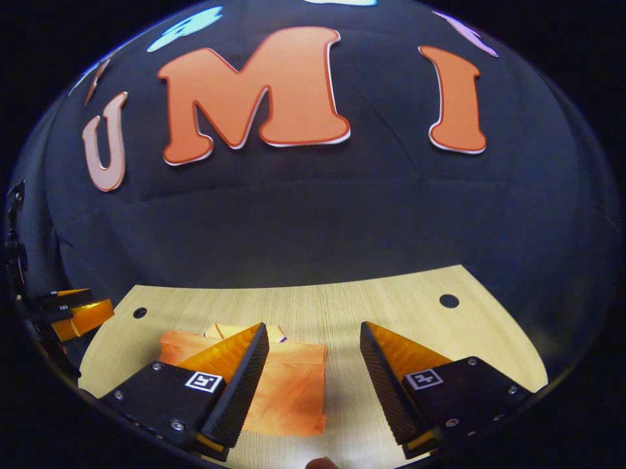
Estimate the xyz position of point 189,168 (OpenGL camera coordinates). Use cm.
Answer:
(-23.5, 14.6, -33.3)

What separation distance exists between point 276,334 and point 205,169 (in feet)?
1.259

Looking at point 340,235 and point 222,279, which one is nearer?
point 340,235

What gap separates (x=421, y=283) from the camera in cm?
47.6

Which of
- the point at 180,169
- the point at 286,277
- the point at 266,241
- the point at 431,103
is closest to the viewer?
the point at 431,103

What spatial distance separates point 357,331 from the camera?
1.193ft

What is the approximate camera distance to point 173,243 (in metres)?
0.436

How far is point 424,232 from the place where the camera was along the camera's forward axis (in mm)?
429

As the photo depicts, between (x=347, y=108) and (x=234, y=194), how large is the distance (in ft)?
0.881

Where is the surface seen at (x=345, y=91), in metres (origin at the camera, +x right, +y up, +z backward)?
(0.055, 0.267, -0.265)

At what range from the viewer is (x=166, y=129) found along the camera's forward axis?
11.10 inches

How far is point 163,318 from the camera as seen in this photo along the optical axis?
399 mm

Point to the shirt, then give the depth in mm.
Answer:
[288, 383], 252 mm

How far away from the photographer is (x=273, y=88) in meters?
0.260

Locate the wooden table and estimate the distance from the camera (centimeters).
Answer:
(347, 306), 43.9 centimeters

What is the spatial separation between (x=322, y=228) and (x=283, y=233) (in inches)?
3.16

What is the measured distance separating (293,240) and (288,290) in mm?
164

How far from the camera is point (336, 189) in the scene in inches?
14.55
